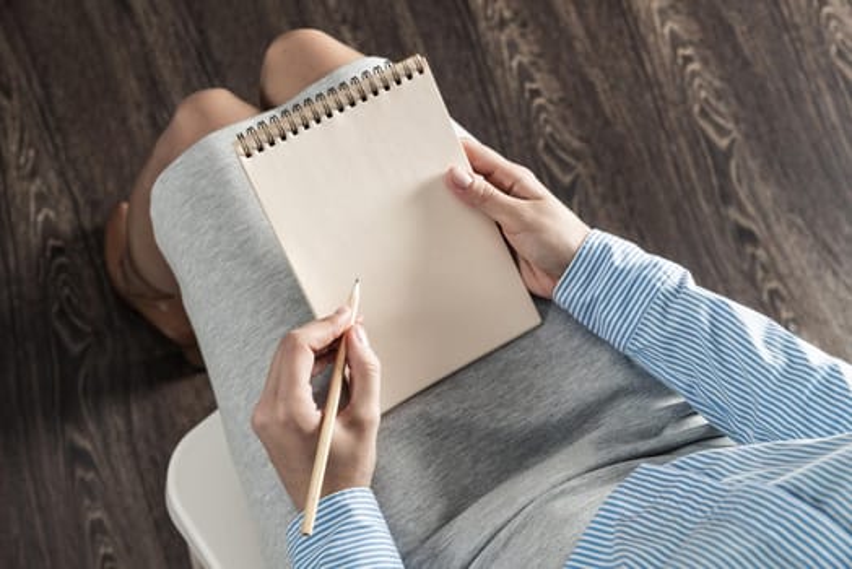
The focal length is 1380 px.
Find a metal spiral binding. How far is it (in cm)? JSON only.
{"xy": [326, 104], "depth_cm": 92.7}
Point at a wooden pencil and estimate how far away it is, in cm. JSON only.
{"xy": [329, 421], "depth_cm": 85.1}
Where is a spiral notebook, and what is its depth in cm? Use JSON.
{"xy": [387, 225], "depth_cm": 94.4}
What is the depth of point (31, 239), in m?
1.333
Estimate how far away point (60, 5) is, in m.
1.392
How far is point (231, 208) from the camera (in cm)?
100.0
